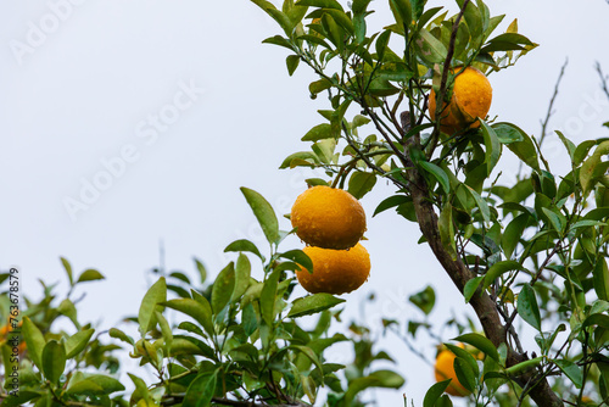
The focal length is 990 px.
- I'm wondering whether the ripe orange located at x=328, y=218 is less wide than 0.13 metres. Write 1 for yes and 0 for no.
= 1
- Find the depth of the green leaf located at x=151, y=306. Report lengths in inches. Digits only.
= 35.4
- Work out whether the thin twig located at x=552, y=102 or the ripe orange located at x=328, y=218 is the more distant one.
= thin twig
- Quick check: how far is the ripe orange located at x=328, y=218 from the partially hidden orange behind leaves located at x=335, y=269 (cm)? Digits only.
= 7.0
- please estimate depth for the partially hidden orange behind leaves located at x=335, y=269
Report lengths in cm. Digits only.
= 99.8
